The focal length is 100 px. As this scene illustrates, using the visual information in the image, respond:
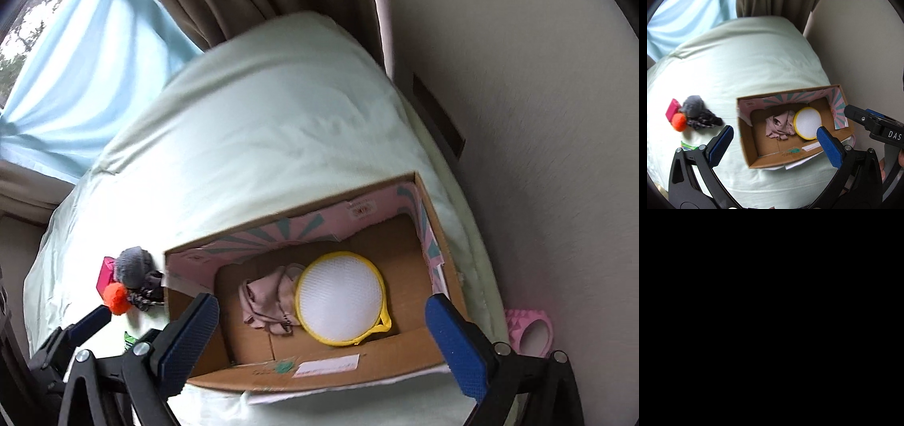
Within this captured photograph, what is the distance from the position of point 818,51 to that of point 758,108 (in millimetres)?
581

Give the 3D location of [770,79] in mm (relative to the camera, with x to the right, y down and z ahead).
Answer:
(-16, -71, 344)

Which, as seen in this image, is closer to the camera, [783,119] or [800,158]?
[800,158]

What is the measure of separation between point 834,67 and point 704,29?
1071 millimetres

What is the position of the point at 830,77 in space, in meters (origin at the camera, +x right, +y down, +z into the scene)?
(0.349, -0.145, 0.552)

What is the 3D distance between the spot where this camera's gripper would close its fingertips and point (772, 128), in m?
0.144

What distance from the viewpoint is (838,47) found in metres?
0.405

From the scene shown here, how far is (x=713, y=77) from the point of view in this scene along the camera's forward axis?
329mm

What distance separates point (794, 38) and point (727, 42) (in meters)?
0.339

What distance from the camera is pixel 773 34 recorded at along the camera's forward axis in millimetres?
423

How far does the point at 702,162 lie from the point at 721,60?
419 mm

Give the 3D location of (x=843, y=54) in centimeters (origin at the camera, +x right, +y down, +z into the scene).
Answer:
(36.4, -24.4, 39.3)

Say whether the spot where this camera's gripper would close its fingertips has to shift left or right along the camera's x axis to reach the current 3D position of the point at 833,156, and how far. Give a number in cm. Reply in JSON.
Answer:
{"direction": "right", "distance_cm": 5.3}

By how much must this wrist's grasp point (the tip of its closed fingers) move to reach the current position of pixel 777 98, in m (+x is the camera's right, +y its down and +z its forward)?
(0.007, -0.038, 0.125)

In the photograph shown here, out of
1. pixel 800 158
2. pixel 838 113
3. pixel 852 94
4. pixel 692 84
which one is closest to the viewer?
pixel 800 158

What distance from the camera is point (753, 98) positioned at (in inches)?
8.95

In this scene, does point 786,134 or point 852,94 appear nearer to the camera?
point 786,134

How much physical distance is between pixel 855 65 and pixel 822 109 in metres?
0.306

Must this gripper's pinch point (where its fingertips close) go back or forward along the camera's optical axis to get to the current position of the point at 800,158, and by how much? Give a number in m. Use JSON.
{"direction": "forward", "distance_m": 0.055}

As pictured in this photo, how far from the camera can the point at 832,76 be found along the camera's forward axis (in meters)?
0.530

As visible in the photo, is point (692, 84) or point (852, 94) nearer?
point (692, 84)

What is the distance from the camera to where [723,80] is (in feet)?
1.079

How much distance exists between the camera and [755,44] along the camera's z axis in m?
0.395

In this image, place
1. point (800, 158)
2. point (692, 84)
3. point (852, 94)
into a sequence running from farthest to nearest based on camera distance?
point (852, 94), point (692, 84), point (800, 158)

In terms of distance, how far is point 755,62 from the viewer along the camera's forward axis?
36.4 cm

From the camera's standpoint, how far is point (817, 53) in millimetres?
603

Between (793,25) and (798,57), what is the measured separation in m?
0.268
